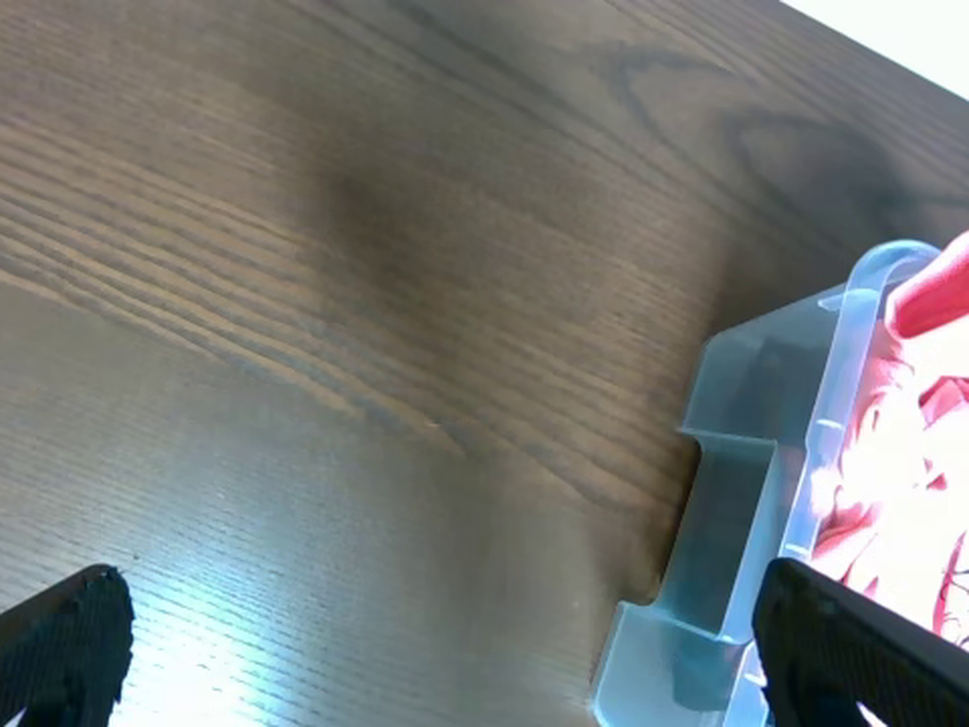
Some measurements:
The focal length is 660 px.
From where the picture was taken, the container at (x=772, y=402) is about 12.4 inches away.
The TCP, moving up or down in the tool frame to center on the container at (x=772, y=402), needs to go 3.3 inches down.
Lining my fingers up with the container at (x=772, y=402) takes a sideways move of 6.6 inches right.
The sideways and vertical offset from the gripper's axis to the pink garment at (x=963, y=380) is 8.2 inches right and 1.7 inches down.
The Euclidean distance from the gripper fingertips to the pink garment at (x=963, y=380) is 10.3 inches.
